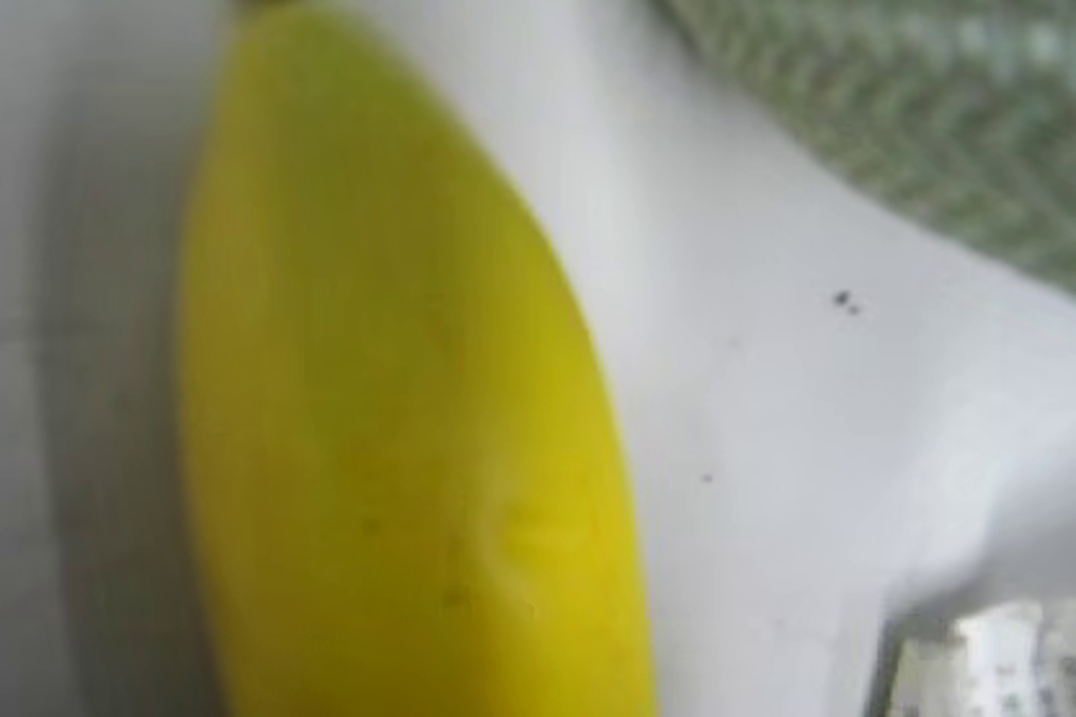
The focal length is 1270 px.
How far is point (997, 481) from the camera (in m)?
0.14
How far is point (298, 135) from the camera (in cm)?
8.7
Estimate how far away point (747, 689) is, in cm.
13.9
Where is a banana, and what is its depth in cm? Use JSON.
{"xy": [408, 493], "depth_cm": 8.7}
